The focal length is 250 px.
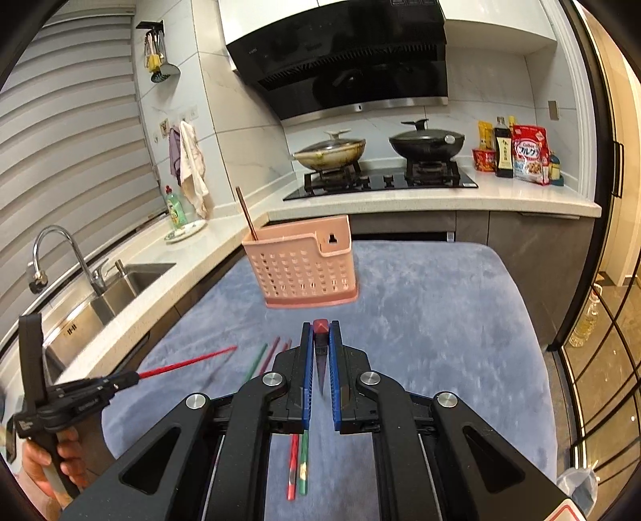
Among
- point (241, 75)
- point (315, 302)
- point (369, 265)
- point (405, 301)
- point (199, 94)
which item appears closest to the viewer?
point (405, 301)

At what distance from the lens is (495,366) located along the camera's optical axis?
10.34 inches

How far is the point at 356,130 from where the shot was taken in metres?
1.16

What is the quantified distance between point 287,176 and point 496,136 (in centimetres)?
108.6

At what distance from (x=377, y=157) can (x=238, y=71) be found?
2.750ft

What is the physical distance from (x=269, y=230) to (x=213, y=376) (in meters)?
0.28

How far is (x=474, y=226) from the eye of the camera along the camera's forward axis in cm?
69.8

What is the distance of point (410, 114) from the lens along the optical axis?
40.17 inches

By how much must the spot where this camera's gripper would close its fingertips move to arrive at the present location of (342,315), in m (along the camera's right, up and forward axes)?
(0.035, -0.044, 0.298)

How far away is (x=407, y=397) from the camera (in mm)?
64

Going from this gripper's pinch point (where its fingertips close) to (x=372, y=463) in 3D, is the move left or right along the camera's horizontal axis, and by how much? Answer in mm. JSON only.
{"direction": "right", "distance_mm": 54}

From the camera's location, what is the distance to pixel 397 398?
6.4 cm

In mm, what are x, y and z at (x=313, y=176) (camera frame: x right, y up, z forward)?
(-44, 450, 1153)

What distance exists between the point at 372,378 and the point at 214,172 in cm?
103.1

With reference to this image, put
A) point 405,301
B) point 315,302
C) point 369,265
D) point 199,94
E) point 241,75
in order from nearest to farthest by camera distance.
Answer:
point 405,301 < point 315,302 < point 369,265 < point 199,94 < point 241,75

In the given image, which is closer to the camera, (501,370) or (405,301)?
(501,370)

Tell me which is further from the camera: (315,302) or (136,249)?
(136,249)

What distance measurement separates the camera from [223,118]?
82.1 cm

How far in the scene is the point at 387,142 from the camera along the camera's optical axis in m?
1.14

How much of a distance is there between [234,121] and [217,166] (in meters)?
0.23

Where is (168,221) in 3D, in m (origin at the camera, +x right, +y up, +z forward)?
(-0.779, 0.244, 1.066)

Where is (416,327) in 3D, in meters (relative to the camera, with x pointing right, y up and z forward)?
(0.148, -0.092, 0.365)

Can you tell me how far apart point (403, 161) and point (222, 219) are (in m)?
0.93

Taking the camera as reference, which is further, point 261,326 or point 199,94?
point 199,94

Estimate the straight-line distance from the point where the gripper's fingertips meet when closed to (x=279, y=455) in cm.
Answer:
21.6

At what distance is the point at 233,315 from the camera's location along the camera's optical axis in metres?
0.48

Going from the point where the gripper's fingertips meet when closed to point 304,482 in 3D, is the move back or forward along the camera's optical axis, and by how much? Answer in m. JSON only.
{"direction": "forward", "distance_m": 0.066}
